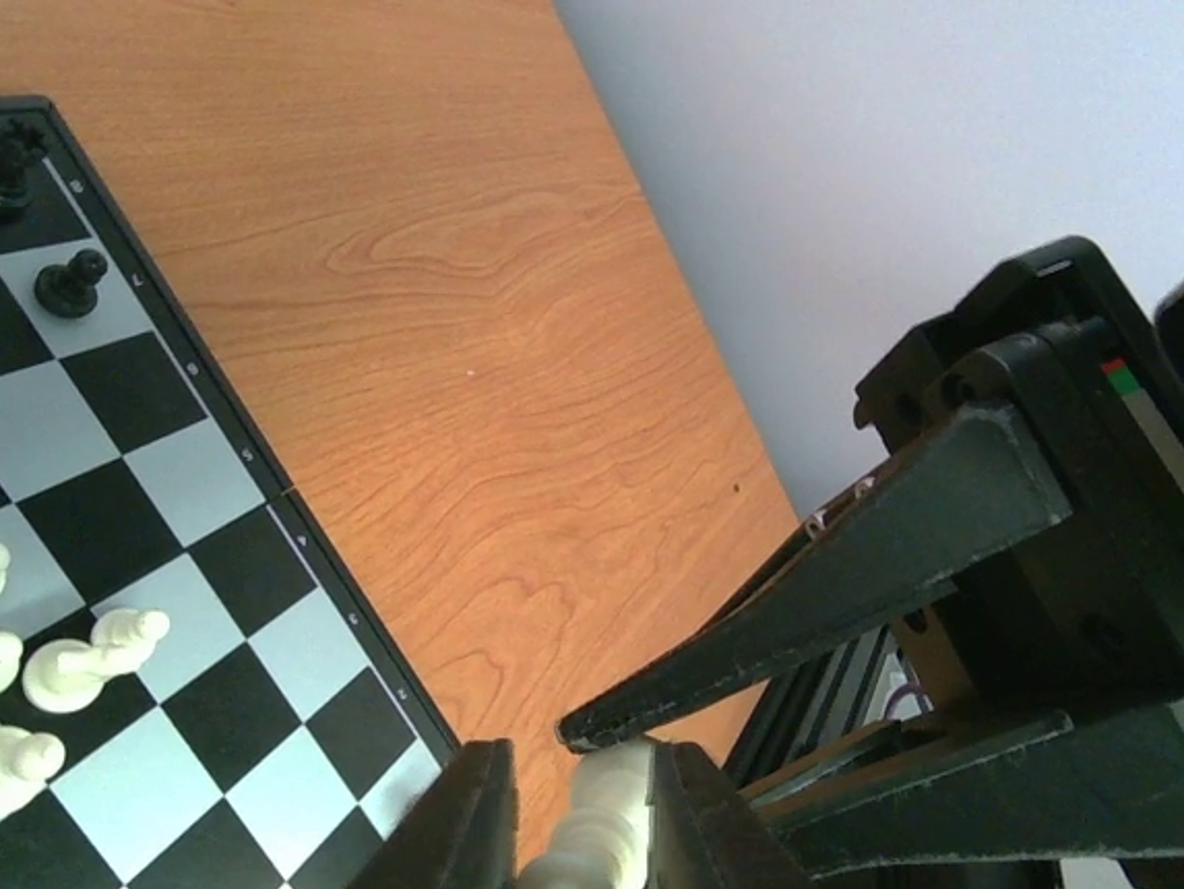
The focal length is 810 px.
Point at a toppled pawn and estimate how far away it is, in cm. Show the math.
Pixel: (65, 288)
Edges: (36, 283), (98, 283)
Span in the image = 98 - 36 = 62 px
True span ≈ 1.7 cm
Distance from the camera = focal length × true span / span in the image = 810 × 1.7 / 62 = 22.2 cm
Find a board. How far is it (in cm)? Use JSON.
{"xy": [236, 776], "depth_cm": 22.9}
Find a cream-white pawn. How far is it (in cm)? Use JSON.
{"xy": [1, 765], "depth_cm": 18.2}
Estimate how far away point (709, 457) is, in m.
0.541
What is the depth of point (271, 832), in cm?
23.1
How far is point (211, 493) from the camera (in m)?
0.249
